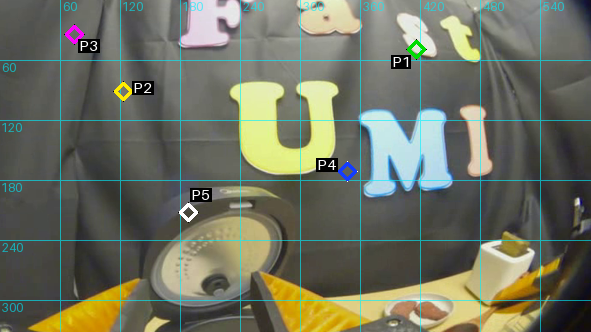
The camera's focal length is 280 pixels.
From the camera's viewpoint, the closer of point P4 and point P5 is point P5.
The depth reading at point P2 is 739 millimeters.
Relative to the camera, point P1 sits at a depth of 978 millimeters.
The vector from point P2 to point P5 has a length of 708 millimeters.
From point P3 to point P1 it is 1341 millimeters.
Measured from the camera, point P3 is 626 millimeters away.
